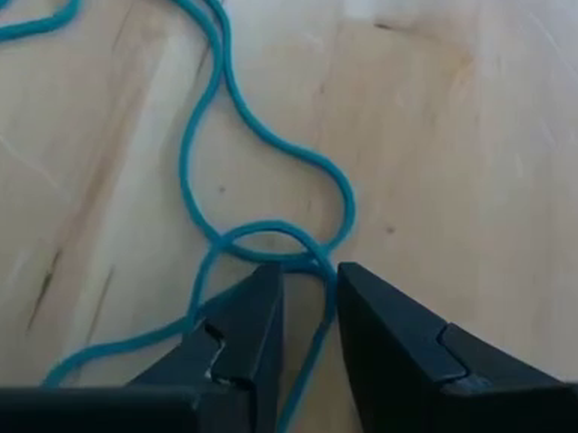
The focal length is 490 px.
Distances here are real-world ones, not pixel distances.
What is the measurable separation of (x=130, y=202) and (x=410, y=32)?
95 millimetres

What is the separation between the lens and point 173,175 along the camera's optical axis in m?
0.117

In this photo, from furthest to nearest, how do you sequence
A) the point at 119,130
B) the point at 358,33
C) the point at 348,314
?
the point at 358,33
the point at 119,130
the point at 348,314

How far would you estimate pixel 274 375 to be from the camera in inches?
3.45

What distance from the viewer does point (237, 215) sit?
0.116 metres

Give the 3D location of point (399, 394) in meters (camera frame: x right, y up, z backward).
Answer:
(0.017, -0.027, -0.075)

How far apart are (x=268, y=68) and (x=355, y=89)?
0.025 meters

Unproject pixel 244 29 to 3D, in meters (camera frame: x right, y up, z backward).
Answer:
(-0.012, 0.052, -0.135)

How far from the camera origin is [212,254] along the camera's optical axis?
11.1cm

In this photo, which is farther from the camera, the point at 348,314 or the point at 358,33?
the point at 358,33

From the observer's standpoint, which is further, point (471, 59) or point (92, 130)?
point (471, 59)

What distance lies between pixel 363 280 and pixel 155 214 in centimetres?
5.0

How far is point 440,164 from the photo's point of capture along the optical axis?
0.130 metres

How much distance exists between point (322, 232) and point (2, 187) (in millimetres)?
75

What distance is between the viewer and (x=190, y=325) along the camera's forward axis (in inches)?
4.13

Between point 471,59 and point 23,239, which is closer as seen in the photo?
point 23,239

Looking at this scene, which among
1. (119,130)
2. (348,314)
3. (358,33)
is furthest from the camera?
(358,33)

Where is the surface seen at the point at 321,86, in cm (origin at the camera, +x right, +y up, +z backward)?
(0.9, 3.5, -13.3)

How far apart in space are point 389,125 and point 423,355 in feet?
0.255

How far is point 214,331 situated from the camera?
71 mm

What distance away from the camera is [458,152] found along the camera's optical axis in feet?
0.435

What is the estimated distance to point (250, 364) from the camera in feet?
0.205

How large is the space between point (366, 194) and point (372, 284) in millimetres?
35
